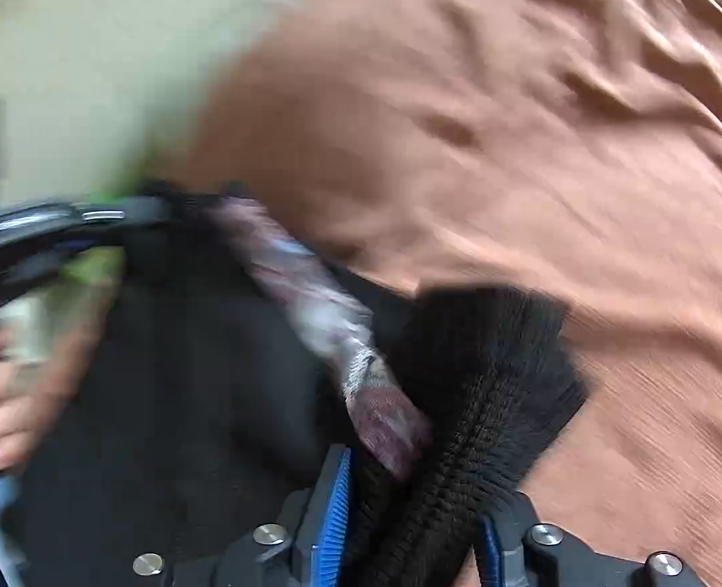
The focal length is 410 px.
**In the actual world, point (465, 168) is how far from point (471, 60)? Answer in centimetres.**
8.2cm

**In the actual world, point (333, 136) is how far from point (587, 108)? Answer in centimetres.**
16.1cm

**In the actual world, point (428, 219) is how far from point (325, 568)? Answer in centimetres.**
18.2cm

